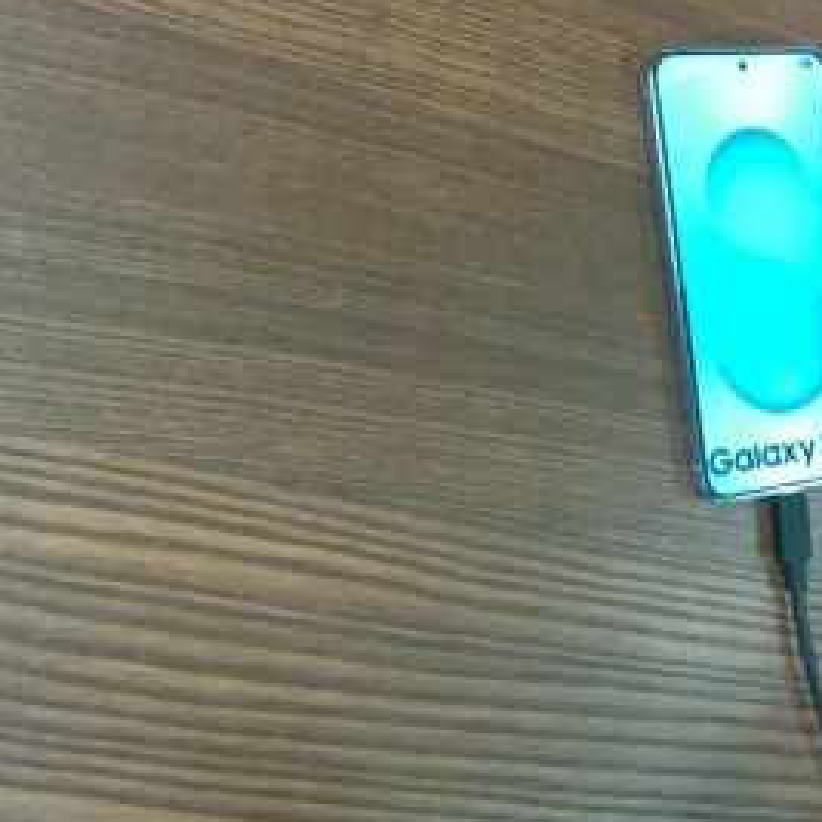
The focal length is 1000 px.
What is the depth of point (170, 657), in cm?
27.3
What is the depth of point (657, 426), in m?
0.33
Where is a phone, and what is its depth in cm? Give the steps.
Position in the image: (743, 115)
Edge pixels: (733, 51), (790, 491)
Span in the image = √((790 - 733)² + (491 - 51)²) = 444 px
Physical span ≈ 14.6 cm
Depth = focal length · physical span / span in the image = 1000 · 14.6 / 444 = 32.9 cm
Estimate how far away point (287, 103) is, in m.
0.28
